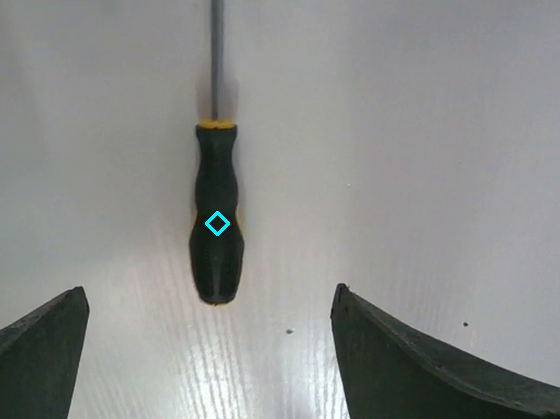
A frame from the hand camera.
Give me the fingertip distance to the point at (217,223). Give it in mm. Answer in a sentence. The point at (217,223) lies roughly 58mm from the fingertips.
